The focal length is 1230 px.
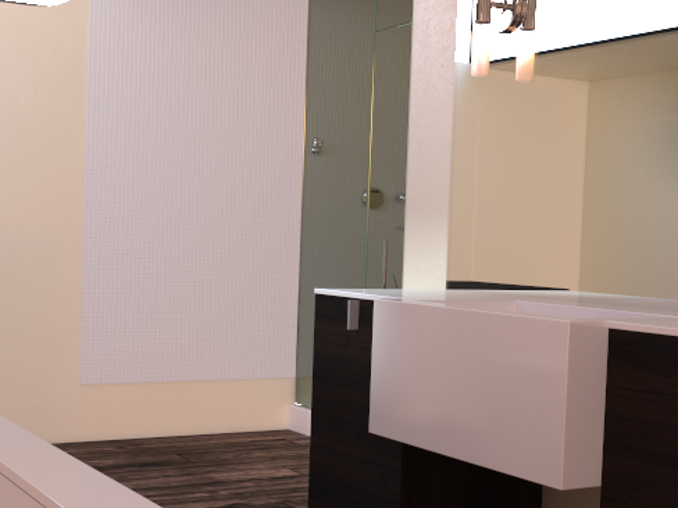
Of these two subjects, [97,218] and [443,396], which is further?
[97,218]

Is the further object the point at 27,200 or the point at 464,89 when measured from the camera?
the point at 27,200

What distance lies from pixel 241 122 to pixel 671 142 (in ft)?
12.6

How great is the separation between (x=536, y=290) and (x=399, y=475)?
523 millimetres

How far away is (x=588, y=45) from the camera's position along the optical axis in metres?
2.56

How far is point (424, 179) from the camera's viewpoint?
3.14 metres

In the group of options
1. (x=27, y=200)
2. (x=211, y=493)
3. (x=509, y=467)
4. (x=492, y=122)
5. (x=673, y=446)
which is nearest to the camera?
(x=673, y=446)

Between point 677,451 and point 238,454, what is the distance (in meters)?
3.82

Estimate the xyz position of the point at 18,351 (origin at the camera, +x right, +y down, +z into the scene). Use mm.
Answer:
(-1394, 432, 5541)

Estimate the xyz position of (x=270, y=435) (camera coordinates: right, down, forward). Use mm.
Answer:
(-330, 876, 5974)

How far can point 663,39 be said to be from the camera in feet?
7.73

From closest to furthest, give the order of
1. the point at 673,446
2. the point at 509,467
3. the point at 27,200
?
the point at 673,446 < the point at 509,467 < the point at 27,200

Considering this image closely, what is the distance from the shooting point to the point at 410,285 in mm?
3187

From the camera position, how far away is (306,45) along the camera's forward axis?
615cm

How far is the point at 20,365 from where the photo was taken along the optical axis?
5545mm

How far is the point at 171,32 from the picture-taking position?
230 inches

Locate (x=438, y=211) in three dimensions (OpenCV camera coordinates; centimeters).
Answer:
(25, -11, 308)

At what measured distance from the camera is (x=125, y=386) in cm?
577

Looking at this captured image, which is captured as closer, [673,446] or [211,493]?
[673,446]

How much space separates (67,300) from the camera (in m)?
5.63

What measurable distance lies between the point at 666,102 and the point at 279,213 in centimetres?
386

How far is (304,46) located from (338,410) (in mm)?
3687

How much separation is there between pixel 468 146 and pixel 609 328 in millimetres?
1099
